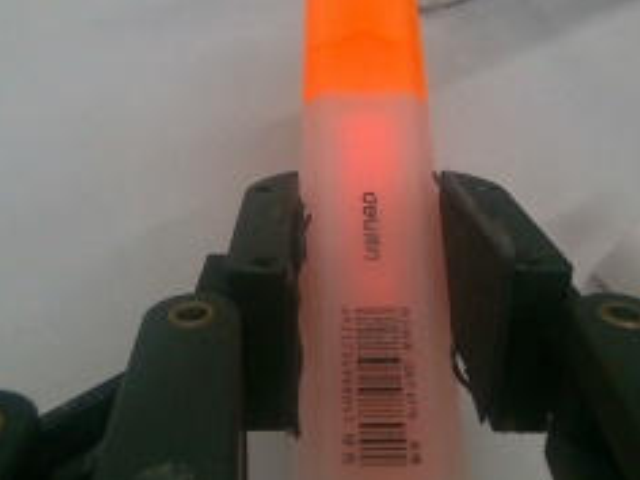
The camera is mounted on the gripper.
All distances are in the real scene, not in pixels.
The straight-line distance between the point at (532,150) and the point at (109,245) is 11.0 centimeters.
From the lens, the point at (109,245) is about 13.3 centimeters away.
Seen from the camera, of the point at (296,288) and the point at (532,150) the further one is the point at (532,150).
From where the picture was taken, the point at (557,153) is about 15.8 centimeters away.
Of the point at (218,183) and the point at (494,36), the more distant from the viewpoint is the point at (494,36).
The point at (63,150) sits 14.5 centimeters from the camera.
